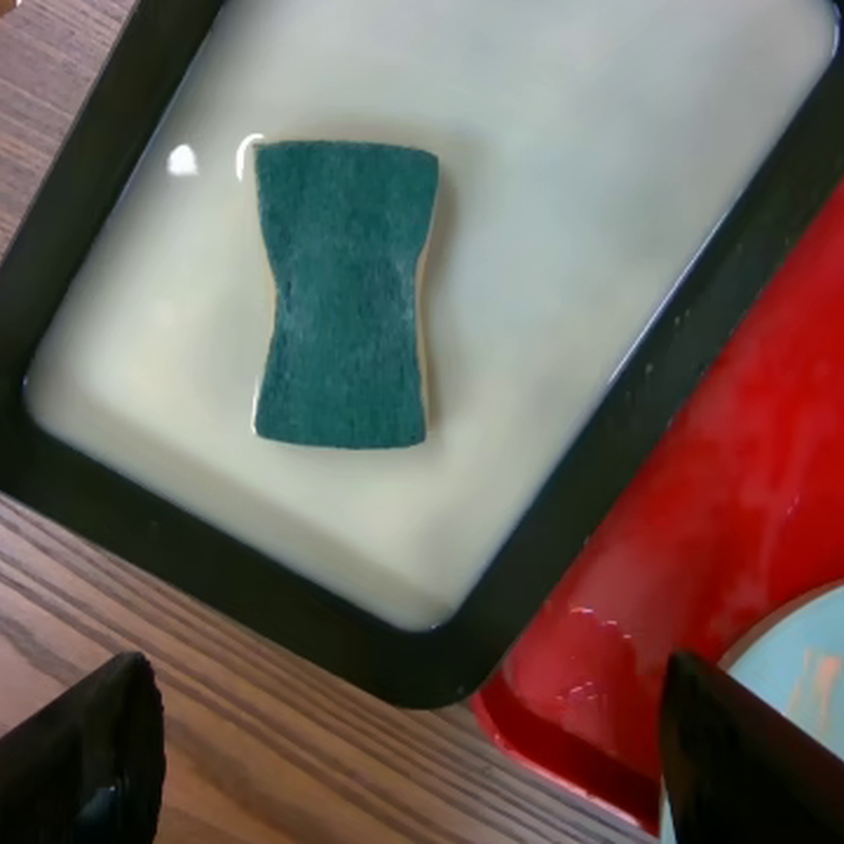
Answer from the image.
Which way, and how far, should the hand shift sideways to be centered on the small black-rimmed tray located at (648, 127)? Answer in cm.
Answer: Looks like 8 cm to the right.
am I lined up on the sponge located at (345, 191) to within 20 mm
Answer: no
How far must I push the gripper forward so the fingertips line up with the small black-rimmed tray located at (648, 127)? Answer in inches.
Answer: Around 8 in to go.
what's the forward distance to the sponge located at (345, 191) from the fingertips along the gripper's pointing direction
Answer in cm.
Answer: It's 15 cm.
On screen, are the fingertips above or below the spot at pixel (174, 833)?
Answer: In the image, the fingertips are above the spot at pixel (174, 833).
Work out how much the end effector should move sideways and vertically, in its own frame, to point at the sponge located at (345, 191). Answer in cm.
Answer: Go 2 cm to the left and 4 cm up.
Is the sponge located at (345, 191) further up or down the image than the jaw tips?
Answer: The sponge located at (345, 191) is further up in the image.
